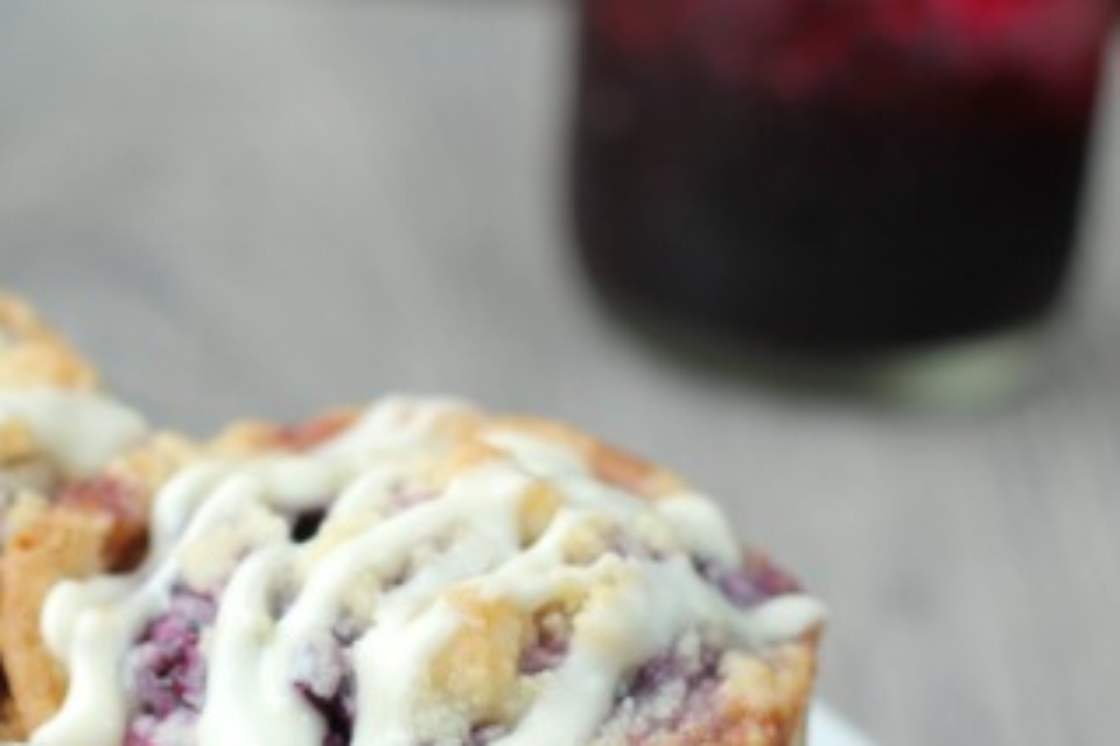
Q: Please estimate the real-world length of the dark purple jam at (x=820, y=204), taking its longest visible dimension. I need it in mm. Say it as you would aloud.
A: Sixty-eight millimetres
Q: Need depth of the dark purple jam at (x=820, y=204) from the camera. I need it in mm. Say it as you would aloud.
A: Six hundred eighty millimetres
